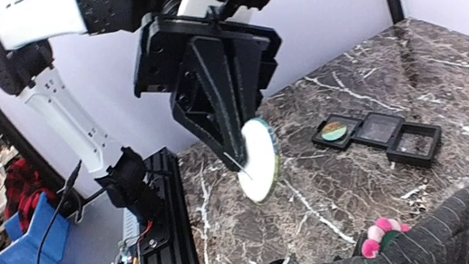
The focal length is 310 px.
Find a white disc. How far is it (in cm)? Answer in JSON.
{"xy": [258, 177], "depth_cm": 15.7}
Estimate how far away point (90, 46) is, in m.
0.573
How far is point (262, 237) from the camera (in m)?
0.437
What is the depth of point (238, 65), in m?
0.184
